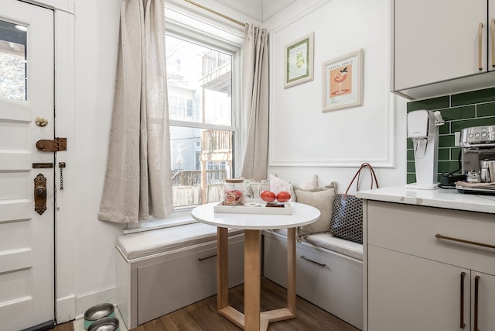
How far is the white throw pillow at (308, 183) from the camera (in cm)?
224.6
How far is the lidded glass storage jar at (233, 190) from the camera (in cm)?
159.5
